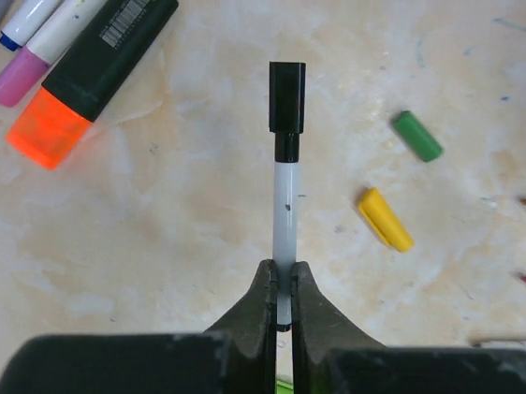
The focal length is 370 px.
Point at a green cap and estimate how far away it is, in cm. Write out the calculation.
Pixel: (413, 131)
Opposite edges: (398, 116), (435, 157)
Apparent size = √((435 − 398)² + (157 − 116)²) = 55 px
Real size ≈ 3.2 cm
Depth = focal length × real size ÷ apparent size = 370 × 3.2 ÷ 55 = 21.5 cm
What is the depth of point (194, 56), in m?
0.188
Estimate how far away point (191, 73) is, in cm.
18.9
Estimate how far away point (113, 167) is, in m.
0.194
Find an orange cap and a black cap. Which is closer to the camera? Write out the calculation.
Orange cap: at (49, 128), depth ≈ 17.3 cm
Black cap: at (287, 75), depth ≈ 12.3 cm
Comparison: 12.3 < 17.3
Closer to the camera: black cap
